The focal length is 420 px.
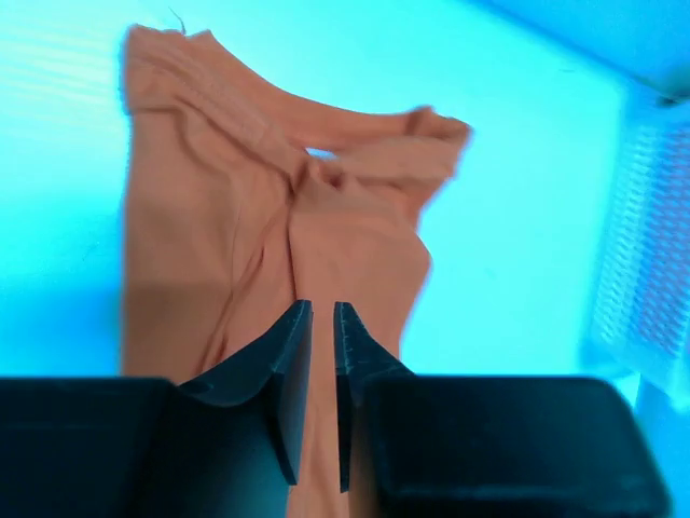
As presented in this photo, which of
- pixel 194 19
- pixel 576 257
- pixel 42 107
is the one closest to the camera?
pixel 42 107

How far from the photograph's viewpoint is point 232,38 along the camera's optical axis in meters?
0.250

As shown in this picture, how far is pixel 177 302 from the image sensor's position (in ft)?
0.851

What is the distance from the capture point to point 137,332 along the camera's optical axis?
0.250 meters

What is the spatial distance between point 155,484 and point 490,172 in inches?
15.30

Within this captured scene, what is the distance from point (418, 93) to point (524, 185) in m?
0.155

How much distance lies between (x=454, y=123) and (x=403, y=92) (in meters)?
0.057

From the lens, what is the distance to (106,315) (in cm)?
24.1

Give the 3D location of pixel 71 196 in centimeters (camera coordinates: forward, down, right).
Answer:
(22.2, -3.5, -14.1)

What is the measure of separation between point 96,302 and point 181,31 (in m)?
0.160

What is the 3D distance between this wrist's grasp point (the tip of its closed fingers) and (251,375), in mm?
67

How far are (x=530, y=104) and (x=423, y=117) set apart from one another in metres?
0.134

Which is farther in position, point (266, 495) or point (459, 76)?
point (459, 76)

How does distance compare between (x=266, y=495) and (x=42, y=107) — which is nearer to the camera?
(x=266, y=495)

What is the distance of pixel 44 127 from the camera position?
212 millimetres

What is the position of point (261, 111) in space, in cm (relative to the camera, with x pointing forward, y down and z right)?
(26.7, -9.6, -4.8)

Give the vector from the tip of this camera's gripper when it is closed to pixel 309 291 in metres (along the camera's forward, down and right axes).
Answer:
(0.156, 0.004, -0.014)

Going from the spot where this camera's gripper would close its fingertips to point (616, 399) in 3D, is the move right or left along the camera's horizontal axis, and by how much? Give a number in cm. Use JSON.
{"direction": "right", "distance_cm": 2.8}

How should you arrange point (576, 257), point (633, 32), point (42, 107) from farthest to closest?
point (576, 257), point (633, 32), point (42, 107)

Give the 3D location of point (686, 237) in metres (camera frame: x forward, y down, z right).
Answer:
(0.419, -0.025, 0.350)

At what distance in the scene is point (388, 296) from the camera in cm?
34.4

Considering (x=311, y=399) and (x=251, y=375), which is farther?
(x=311, y=399)

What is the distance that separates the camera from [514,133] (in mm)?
388

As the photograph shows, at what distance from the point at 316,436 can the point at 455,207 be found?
221mm

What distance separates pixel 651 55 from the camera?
1.353 feet

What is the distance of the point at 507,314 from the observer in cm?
43.0

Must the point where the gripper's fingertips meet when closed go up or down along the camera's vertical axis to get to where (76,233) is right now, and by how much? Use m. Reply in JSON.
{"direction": "up", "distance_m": 0.033}
